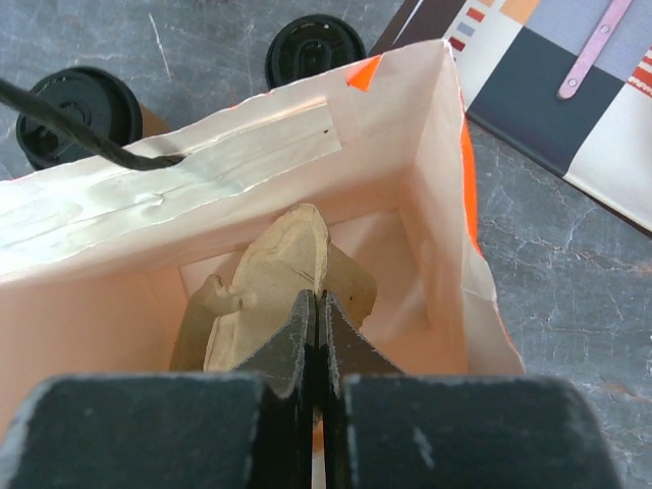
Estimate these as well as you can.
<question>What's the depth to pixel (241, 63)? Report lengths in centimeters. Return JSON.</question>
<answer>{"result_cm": 36.1}</answer>
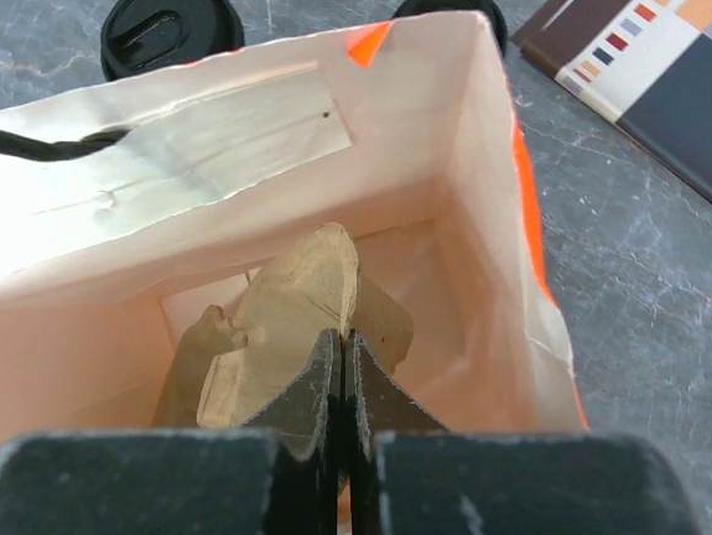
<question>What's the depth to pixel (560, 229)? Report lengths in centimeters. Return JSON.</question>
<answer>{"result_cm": 33.4}</answer>
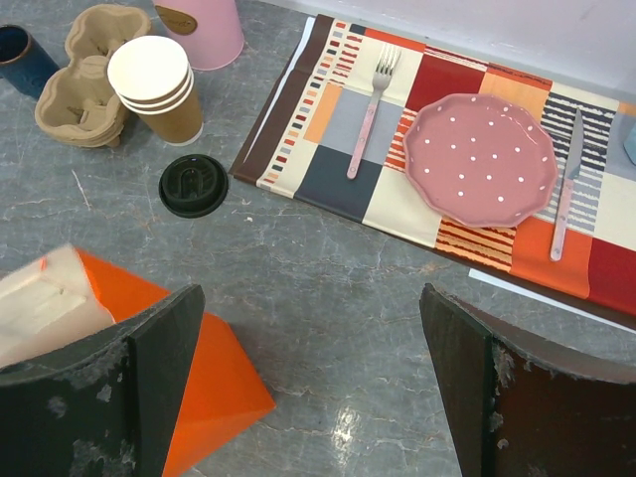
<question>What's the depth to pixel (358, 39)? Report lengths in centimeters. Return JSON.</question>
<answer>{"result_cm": 57.8}</answer>
